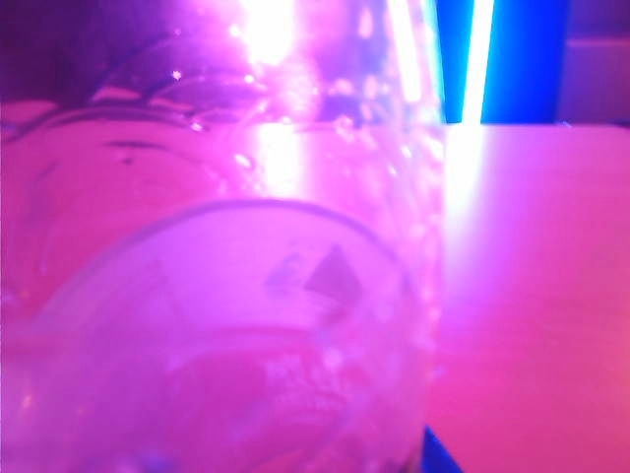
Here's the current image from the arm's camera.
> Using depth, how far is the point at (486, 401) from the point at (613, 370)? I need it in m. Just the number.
0.085
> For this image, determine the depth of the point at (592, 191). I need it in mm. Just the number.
486
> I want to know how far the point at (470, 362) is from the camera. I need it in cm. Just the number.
27.9
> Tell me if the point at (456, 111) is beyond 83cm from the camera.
Yes
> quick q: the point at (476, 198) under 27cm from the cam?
No
